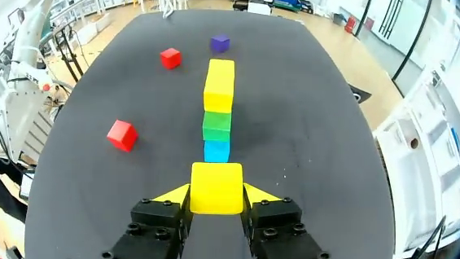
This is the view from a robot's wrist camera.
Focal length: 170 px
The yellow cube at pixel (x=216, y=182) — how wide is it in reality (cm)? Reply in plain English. Close to 3.1cm.
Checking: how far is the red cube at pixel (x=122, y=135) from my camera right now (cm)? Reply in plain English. Somewhere near 20.1cm.
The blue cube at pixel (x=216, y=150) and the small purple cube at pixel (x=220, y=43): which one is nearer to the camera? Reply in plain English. Should be the blue cube.
